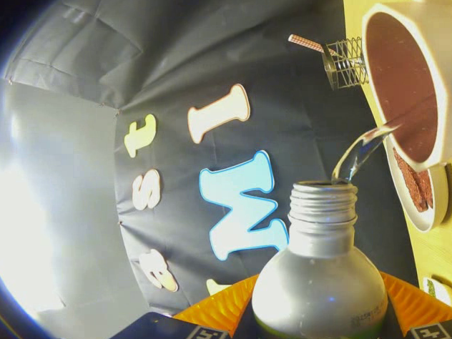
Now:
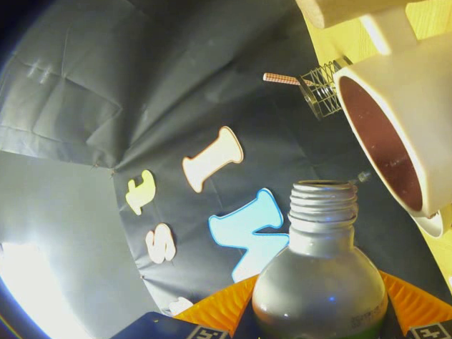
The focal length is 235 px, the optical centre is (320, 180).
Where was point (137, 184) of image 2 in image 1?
[139, 127]
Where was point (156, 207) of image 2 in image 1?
[151, 151]
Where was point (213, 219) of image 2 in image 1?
[204, 173]
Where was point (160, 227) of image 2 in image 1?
[150, 172]
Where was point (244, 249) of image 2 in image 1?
[229, 209]
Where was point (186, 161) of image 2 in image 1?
[192, 111]
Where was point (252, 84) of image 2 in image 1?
[275, 49]
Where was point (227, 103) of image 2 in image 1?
[245, 63]
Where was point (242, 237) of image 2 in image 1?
[229, 195]
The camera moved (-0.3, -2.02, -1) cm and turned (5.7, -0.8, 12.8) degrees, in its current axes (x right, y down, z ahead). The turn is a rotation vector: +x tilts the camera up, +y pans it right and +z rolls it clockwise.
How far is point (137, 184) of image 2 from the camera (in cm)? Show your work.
Same point in image 1: (139, 127)
Lens distortion: too large to triangulate
Depth: about 90.7 cm
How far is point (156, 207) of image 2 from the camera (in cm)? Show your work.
Same point in image 1: (151, 151)
Lens distortion: too large to triangulate
Depth: about 84.0 cm
